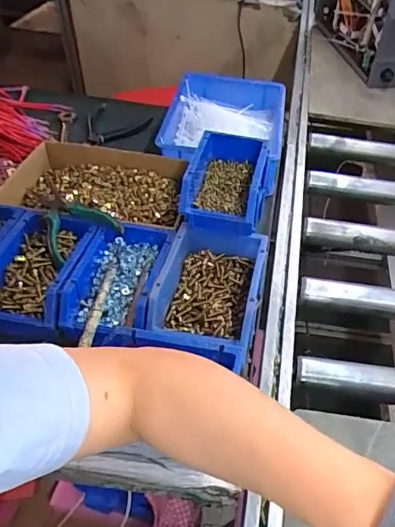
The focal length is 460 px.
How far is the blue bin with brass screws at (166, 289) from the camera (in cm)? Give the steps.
Edges: (261, 234), (223, 366)
Actual size: about 17.3 cm
Size in the image = sqrt((261 - 223)^2 + (366 - 234)^2) = 137 px
Depth = focal length * actual size / size in the image = 460 * 17.3 / 137 = 58.1 cm
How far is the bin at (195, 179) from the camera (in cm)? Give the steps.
Edges: (231, 135), (214, 230)
Actual size: about 13.9 cm
Size in the image = sqrt((231 - 214)^2 + (230 - 135)^2) = 97 px
Depth = focal length * actual size / size in the image = 460 * 13.9 / 97 = 65.9 cm
